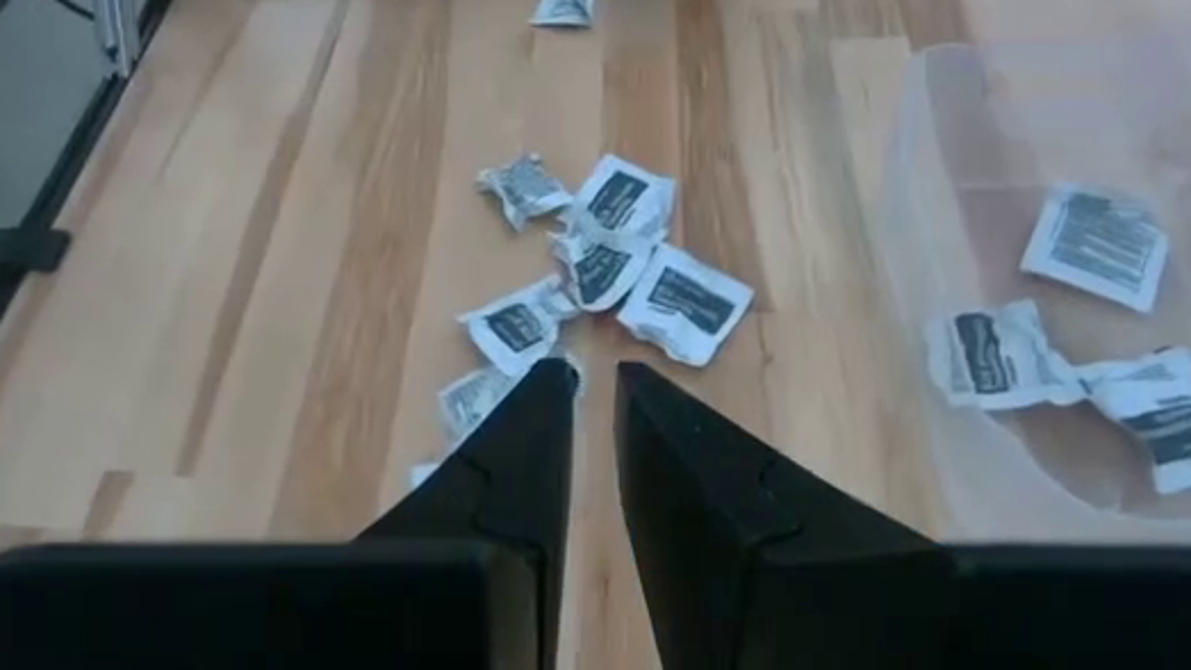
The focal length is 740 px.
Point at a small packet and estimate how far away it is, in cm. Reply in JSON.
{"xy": [529, 190], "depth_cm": 38.8}
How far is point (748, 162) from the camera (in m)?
0.393
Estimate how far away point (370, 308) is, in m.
0.372
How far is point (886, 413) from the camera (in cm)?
30.8
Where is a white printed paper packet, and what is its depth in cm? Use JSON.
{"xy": [994, 363], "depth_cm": 30.6}
